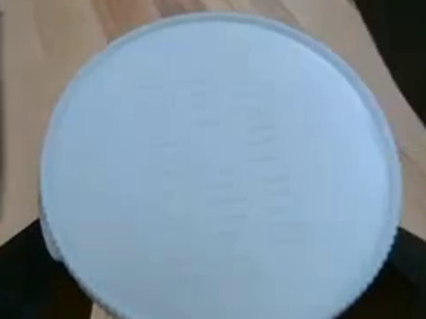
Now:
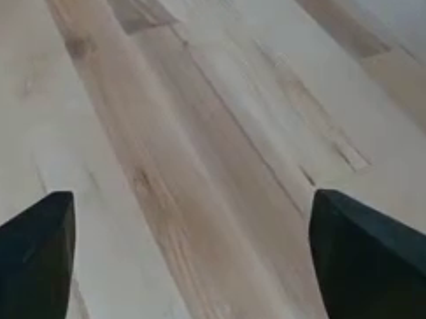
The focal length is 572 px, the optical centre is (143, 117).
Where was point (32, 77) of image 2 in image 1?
hidden
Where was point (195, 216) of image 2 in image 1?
hidden
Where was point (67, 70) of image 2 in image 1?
hidden
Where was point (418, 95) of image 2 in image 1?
out of view
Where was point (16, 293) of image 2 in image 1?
on the gripper
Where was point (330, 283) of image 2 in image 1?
on the gripper
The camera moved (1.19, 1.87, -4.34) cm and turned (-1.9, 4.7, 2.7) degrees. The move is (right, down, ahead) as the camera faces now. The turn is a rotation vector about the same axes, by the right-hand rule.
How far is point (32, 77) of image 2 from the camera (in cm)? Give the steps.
Same point in image 1: hidden, so can't triangulate
Estimated depth ≈ 37.6 cm
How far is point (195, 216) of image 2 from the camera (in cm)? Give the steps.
Same point in image 1: hidden, so can't triangulate
Estimated depth ≈ 29.9 cm
